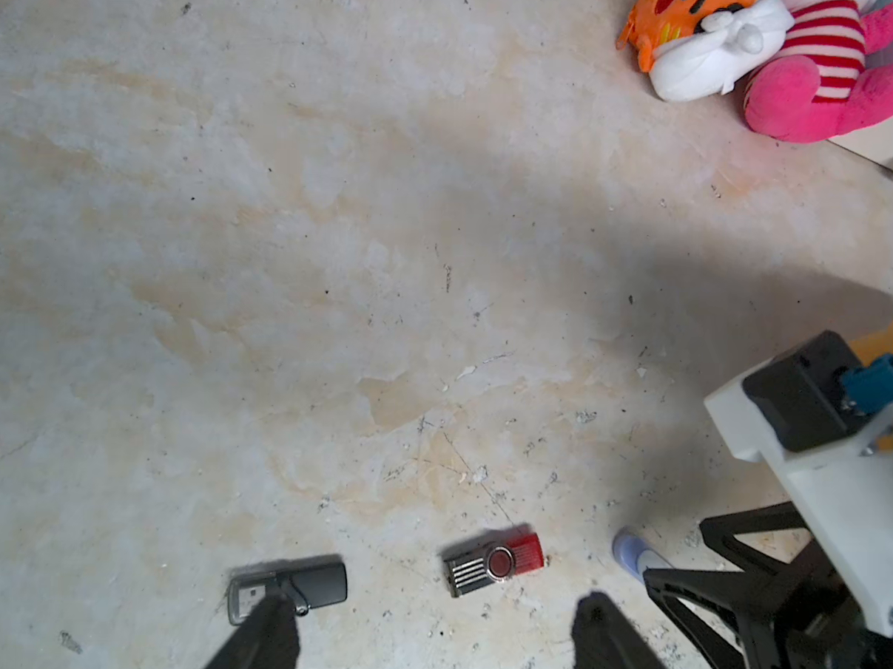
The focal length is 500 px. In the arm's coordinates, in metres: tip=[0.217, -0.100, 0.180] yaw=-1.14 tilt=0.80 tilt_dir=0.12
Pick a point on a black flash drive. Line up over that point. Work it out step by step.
Black flash drive: at (305, 585)
Where the gripper would land: (346, 536)
Gap right in the picture ≈ -0.019 m
Gap up in the picture ≈ -0.020 m
Picture right, in the arm's axes = (cos(yaw), sin(yaw)) = (cos(-1.14), sin(-1.14)) = (0.418, -0.909)
Picture up, in the arm's axes = (-sin(yaw), cos(yaw)) = (0.909, 0.418)
Move = gap right × picture right + gap up × picture up = -0.019 × (0.418, -0.909) + (-0.020) × (0.909, 0.418) = (-0.026, 0.009) m
Target = tip + move = (0.217, -0.100) + (-0.026, 0.009) = (0.191, -0.091) m
Length of the move = √((-0.026)² + 0.009²) = 0.028 m
Lined up to begin with (within 0.02 m)? 0.028 ≥ 0.02, so no
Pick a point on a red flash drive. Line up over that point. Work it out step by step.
Red flash drive: at (496, 565)
Where the gripper would land: (346, 536)
Gap right in the picture ≈ 0.077 m
Gap up in the picture ≈ -0.015 m
Picture right, in the arm's axes = (cos(yaw), sin(yaw)) = (cos(-1.14), sin(-1.14)) = (0.418, -0.909)
Picture up, in the arm's axes = (-sin(yaw), cos(yaw)) = (0.909, 0.418)
Move = gap right × picture right + gap up × picture up = 0.077 × (0.418, -0.909) + (-0.015) × (0.909, 0.418) = (0.019, -0.076) m
Target = tip + move = (0.217, -0.100) + (0.019, -0.076) = (0.236, -0.176) m
Length of the move = √(0.019² + (-0.076)²) = 0.078 m
Lined up to begin with (within 0.02 m)? 0.078 ≥ 0.02, so no
